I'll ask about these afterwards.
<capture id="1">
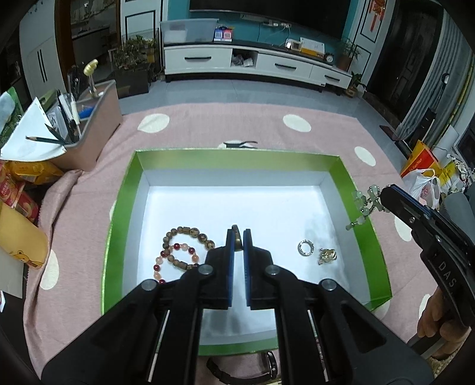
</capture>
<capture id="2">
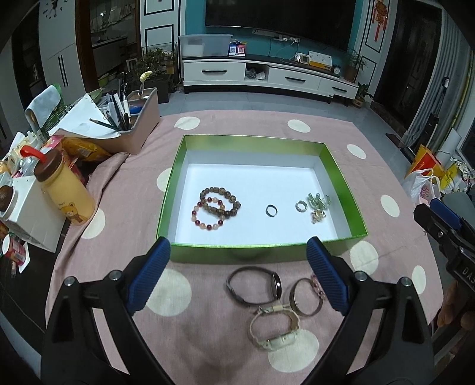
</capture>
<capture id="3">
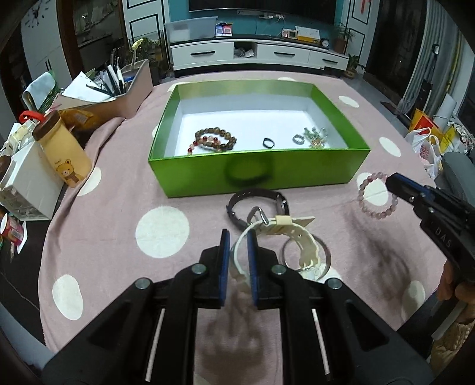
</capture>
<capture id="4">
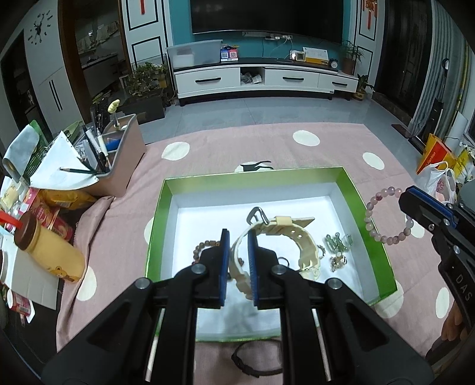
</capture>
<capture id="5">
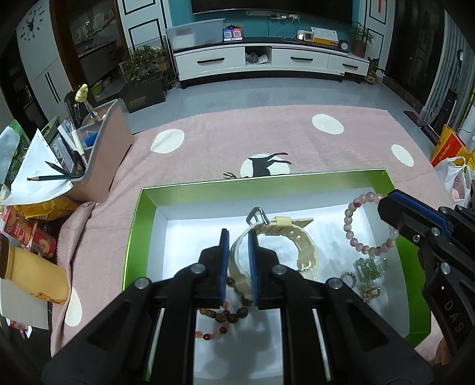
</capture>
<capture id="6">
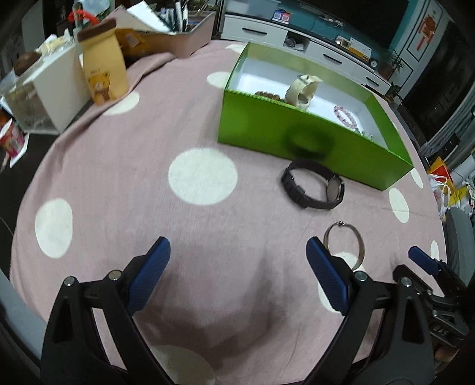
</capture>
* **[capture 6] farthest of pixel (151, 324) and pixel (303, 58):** Pixel (303, 58).
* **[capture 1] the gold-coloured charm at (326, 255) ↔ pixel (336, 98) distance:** 216.8 centimetres.
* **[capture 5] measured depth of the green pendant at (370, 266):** 15.7 centimetres.
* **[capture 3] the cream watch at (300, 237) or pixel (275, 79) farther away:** Pixel (275, 79).
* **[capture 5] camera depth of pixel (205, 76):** 137.4 centimetres.
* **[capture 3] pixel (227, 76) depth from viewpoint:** 46.2 centimetres.
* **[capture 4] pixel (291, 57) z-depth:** 155.6 centimetres.
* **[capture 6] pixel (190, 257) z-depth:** 14.4 centimetres.
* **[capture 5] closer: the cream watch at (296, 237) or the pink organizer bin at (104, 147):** The cream watch.
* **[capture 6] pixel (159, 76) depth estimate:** 26.6 centimetres.
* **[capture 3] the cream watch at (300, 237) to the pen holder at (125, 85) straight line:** 46.9 centimetres.
